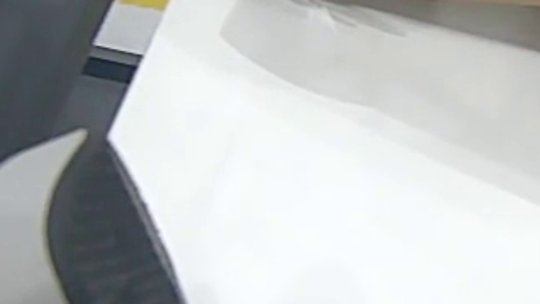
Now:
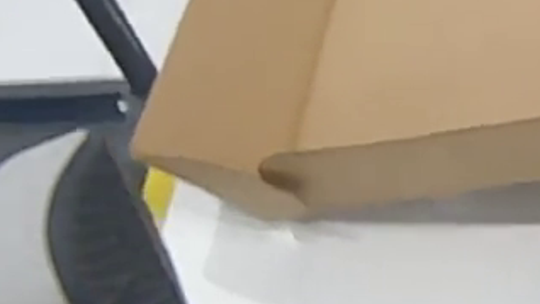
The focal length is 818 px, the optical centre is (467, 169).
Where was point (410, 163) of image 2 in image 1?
out of view
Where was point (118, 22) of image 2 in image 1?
out of view
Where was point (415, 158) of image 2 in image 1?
out of view
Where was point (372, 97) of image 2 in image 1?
out of view
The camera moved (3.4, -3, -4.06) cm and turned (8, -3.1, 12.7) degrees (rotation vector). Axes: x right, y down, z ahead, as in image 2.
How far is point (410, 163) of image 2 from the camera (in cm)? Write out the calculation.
Match in image 1: out of view, so can't triangulate
Estimated depth ~ 30.7 cm
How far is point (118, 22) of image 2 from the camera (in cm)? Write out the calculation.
Match in image 1: out of view, so can't triangulate
Estimated depth ~ 57.3 cm
